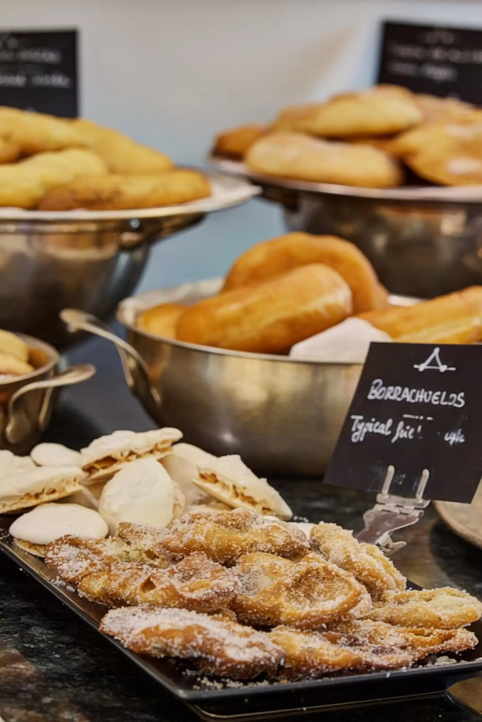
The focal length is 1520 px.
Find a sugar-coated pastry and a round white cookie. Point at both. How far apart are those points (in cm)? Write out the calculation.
Sugar-coated pastry: pixel (270, 311), depth ~ 110.2 cm
Round white cookie: pixel (56, 525), depth ~ 90.8 cm
Offset across the image ~ 18.9 cm
Depth offset = 110.2 - 90.8 = 19.4 cm
Total distance = sqrt(offset across the image**2 + depth offset**2) = sqrt(18.9**2 + 19.4**2) = 27.1 cm
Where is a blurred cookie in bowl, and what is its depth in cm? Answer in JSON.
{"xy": [322, 161], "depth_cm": 142.6}
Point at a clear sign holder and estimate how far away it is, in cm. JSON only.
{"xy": [393, 514], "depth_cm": 101.1}
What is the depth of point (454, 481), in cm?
98.7
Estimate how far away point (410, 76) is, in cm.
190.2
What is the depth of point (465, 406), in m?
1.000
